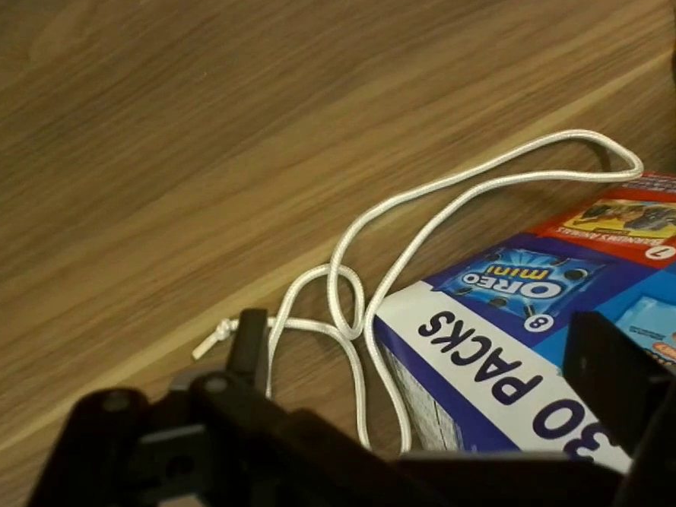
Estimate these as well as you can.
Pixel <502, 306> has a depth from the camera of 0.330 metres.
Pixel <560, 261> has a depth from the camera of 0.354 metres.
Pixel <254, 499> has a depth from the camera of 0.097 metres.
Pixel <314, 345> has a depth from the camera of 0.384 metres.
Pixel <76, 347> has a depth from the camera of 0.335 metres.
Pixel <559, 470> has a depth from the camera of 0.095 metres.
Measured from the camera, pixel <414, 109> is 0.367 metres away.
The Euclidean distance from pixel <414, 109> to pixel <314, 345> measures 0.172 metres.
